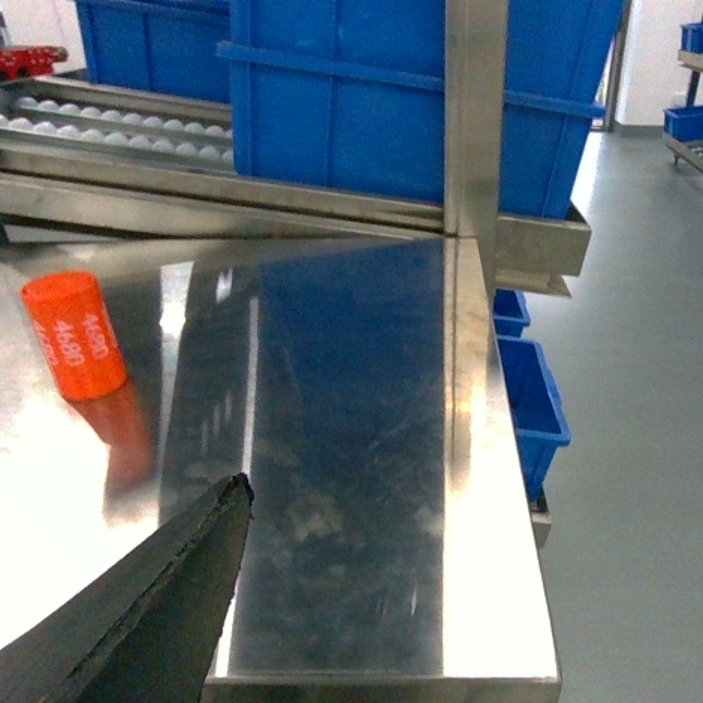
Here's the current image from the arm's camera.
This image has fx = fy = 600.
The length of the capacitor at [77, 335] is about 94 mm.
